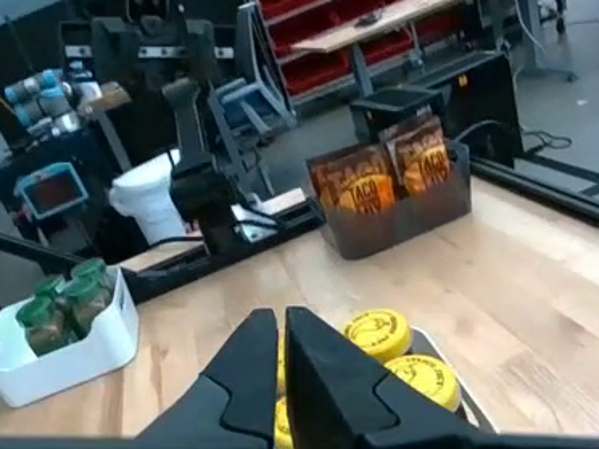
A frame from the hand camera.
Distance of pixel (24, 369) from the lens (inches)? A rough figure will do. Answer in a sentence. In this image, the depth of pixel (24, 369) is roughly 23 in.
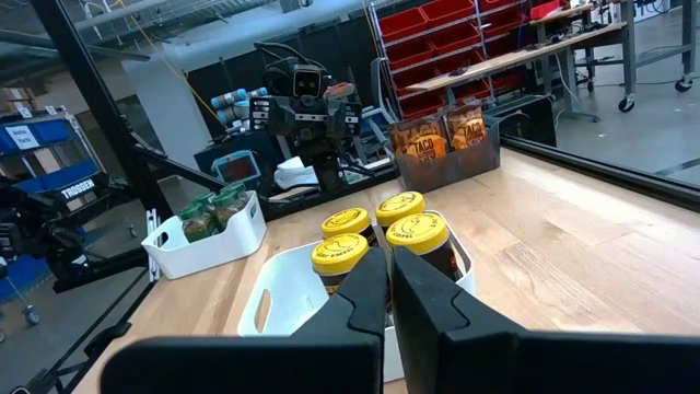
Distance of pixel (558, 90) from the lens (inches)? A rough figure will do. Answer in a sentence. In this image, the depth of pixel (558, 90) is roughly 144 in.
